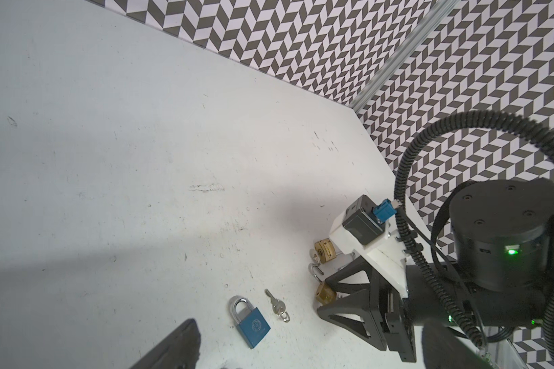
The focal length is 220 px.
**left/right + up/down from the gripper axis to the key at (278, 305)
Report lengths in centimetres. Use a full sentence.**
To line the gripper up with the key at (278, 305) in its own frame, it should move 3.0 centimeters to the left and 11.9 centimeters down.

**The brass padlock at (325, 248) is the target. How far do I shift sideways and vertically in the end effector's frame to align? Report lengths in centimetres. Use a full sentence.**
The sideways and vertical offset from the gripper's axis to the brass padlock at (325, 248) is 3.0 centimeters to the right and 11.7 centimeters down.

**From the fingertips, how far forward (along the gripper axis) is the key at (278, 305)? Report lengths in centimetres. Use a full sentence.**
Along the gripper's pointing direction, the key at (278, 305) lies ahead of the fingertips by 11.5 centimeters.

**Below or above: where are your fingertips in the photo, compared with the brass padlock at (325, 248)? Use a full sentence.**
In the photo, the fingertips are below the brass padlock at (325, 248).

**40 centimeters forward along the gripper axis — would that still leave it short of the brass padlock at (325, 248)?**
No.

